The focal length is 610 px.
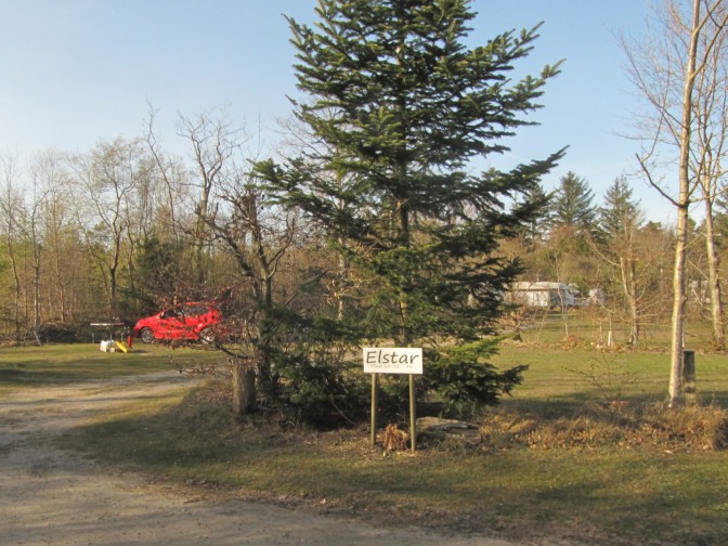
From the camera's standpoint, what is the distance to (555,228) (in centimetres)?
6453

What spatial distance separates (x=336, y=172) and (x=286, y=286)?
2.42 metres

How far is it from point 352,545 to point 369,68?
663 centimetres

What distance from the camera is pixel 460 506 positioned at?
5.99 meters

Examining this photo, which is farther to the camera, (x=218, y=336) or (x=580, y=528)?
(x=218, y=336)

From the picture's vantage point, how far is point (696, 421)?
8.29 meters

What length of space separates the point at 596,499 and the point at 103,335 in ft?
101

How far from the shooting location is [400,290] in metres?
8.64

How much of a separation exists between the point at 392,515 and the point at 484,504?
944 millimetres

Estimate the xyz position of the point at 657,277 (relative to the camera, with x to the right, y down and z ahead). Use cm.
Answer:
(1297, 22, 2779)

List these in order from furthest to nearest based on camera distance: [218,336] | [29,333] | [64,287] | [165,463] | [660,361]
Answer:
[64,287], [29,333], [660,361], [218,336], [165,463]

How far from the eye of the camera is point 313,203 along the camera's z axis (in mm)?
8810

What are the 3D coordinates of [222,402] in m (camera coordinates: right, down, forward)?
(-2.44, 2.23, 10.44)

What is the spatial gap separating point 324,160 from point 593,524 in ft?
19.9

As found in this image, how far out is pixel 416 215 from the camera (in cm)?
956

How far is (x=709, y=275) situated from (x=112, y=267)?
36.5m

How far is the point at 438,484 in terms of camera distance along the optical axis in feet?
21.9

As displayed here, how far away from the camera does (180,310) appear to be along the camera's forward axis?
9534mm

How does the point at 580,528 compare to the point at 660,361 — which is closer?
the point at 580,528

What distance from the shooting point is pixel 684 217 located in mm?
9581

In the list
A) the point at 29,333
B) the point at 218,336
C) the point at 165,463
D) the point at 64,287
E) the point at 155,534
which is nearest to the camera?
the point at 155,534

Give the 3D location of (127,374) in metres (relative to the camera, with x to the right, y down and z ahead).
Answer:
(-6.97, 2.98, 17.73)

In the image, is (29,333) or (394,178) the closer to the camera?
(394,178)
